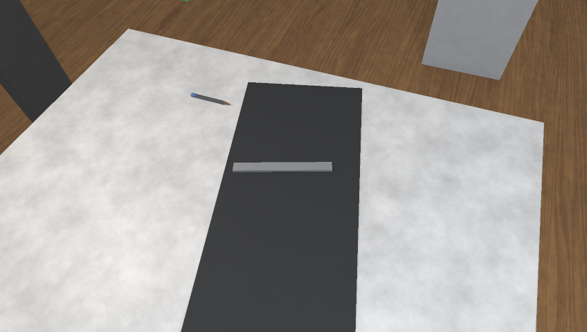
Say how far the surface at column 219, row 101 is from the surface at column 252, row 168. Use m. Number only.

0.208

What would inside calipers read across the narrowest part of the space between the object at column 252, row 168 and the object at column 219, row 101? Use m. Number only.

0.165

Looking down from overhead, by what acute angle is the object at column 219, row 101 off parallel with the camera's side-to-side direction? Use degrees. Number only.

21

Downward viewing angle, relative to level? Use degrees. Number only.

54

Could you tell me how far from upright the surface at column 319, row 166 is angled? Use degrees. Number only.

88

